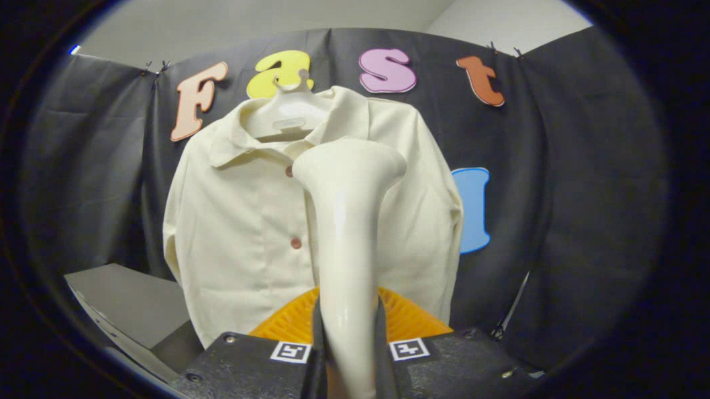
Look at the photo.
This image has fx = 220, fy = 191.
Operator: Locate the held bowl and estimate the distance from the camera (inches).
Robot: The camera can't see the held bowl from here.
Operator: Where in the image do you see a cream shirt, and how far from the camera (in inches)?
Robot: (239,227), 10 in
